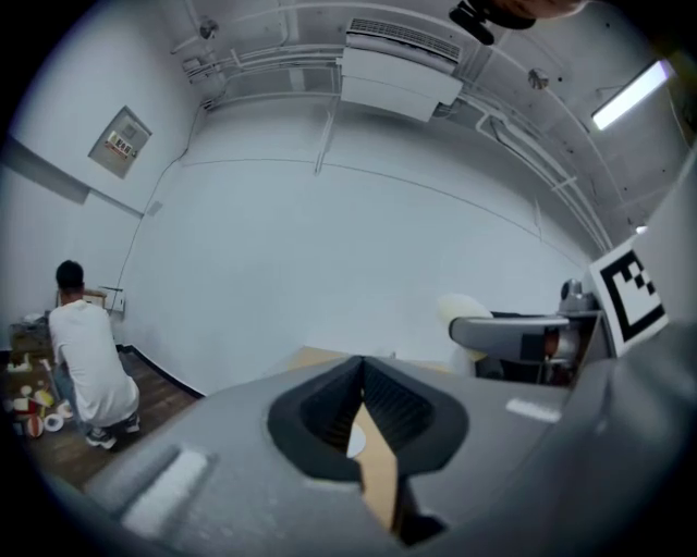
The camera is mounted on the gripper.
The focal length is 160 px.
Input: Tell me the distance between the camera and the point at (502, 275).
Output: 112.8 cm
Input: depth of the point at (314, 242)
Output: 101.9 cm
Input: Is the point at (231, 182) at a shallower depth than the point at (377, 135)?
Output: Yes
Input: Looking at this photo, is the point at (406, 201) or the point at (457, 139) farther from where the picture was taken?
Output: The point at (457, 139)
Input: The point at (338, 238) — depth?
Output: 103.6 cm
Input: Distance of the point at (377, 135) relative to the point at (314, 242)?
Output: 115.2 cm
